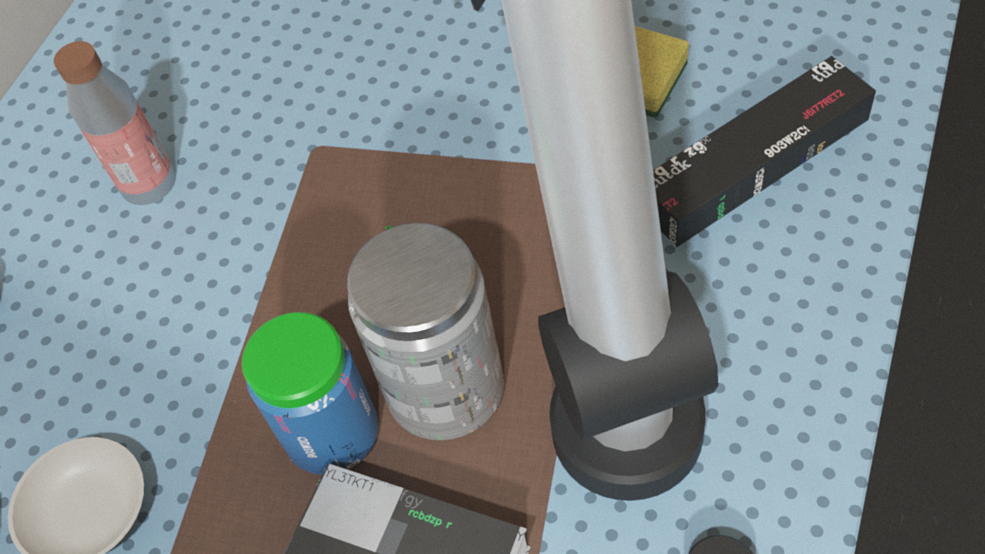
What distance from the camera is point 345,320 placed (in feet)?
2.751

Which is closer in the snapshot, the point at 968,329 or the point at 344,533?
the point at 344,533

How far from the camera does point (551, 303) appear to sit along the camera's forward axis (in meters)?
0.828

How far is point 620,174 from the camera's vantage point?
0.557 metres

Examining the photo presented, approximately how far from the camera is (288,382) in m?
0.683

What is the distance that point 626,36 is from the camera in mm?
519

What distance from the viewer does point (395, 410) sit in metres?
0.759

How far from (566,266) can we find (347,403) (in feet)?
0.618

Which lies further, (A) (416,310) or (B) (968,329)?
(B) (968,329)

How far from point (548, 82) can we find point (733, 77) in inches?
17.47

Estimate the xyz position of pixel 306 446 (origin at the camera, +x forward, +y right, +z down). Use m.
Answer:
(0.728, -0.119, 0.108)

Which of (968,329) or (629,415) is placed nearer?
(629,415)

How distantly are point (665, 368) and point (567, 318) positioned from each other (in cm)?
6.3

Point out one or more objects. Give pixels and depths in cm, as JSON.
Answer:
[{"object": "bottle", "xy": [114, 125], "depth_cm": 84.2}, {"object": "jar", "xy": [310, 391], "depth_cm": 68.0}]

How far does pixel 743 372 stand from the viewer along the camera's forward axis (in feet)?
2.564

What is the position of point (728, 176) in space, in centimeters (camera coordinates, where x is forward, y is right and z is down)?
(82.9, 17.2, -7.4)

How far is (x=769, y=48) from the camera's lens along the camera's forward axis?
0.940 meters

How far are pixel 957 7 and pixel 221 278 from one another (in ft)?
2.092
